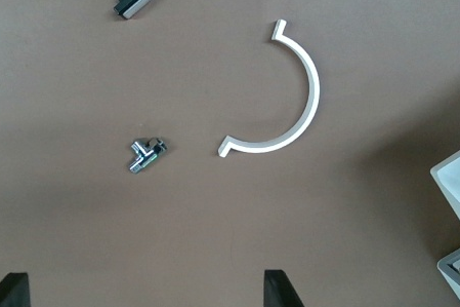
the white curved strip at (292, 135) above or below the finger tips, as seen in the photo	Above.
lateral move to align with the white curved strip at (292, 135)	Right: 16.7 cm.
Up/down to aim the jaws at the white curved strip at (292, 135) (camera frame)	Up.
